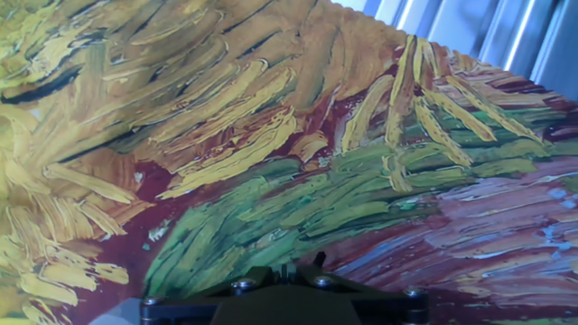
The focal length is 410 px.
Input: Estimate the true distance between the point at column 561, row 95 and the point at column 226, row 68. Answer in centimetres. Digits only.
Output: 23.2
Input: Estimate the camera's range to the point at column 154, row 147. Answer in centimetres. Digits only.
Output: 27.7
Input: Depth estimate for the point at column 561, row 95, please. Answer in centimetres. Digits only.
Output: 28.2
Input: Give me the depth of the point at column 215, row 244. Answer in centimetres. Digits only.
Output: 27.5
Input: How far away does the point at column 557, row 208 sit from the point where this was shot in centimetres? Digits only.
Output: 27.6
